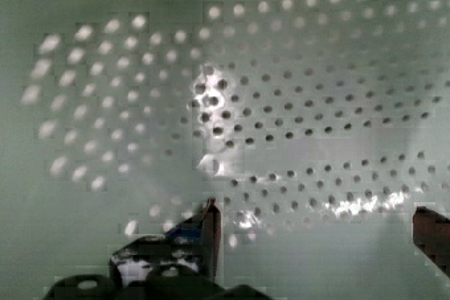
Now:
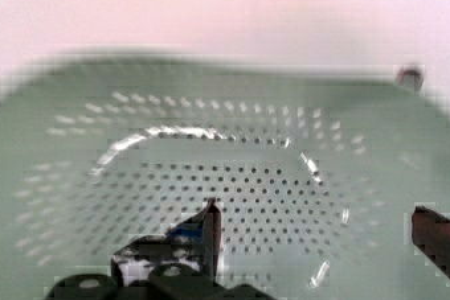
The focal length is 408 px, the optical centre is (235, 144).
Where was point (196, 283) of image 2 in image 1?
on the gripper
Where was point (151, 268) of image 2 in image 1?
on the gripper
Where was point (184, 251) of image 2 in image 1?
on the gripper
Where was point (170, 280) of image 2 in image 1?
on the gripper
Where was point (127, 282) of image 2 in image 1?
on the gripper
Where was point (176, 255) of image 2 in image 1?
on the gripper
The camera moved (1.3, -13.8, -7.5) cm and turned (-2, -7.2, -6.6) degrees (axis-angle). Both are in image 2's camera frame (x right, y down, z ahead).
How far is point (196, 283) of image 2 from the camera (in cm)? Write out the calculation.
In image 1: it moves with the camera, so can't triangulate
Depth by eye ≈ 9.8 cm
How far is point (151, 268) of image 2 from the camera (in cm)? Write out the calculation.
In image 1: it moves with the camera, so can't triangulate
Depth by eye ≈ 10.8 cm
